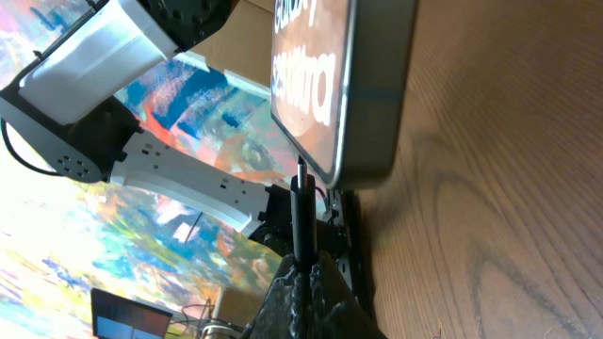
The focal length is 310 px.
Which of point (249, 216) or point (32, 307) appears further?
point (32, 307)

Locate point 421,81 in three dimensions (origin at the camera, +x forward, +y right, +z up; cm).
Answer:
(49.5, 19.9, 14.0)

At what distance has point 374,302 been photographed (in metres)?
0.40

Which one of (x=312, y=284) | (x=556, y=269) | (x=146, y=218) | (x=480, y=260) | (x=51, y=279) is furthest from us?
(x=51, y=279)

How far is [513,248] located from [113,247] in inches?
65.04

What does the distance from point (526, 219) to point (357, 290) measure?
230 millimetres

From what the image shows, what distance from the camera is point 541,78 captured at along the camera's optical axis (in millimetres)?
287

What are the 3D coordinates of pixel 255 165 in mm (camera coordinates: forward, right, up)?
(1139, -161, 10)

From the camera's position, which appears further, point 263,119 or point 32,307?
point 32,307

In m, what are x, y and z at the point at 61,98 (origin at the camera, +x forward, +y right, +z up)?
(0.305, -0.240, 0.070)

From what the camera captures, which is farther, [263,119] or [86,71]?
[263,119]

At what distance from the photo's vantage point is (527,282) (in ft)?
0.76

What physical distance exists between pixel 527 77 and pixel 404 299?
268mm

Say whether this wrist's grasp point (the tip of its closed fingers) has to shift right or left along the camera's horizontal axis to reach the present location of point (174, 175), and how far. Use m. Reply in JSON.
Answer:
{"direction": "left", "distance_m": 0.157}

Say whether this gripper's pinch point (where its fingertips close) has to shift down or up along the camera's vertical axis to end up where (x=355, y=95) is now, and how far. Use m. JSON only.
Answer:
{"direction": "up", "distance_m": 0.044}

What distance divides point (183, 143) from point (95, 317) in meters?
1.02

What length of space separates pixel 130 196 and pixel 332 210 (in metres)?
1.04

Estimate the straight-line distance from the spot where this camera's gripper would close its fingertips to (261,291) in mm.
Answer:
1665

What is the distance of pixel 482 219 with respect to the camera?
28.9 centimetres

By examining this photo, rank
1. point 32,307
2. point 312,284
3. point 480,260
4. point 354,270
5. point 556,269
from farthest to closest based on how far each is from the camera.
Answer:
1. point 32,307
2. point 354,270
3. point 480,260
4. point 556,269
5. point 312,284

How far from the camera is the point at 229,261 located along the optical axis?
1.50 metres

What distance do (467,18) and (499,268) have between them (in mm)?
361

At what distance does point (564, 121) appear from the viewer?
25.1cm

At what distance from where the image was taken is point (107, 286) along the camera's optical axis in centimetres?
165.6

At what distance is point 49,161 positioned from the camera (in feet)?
1.12

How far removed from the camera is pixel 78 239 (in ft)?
4.72

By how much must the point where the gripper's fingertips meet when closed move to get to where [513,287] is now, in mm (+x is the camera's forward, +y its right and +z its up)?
(144, 170, -60)
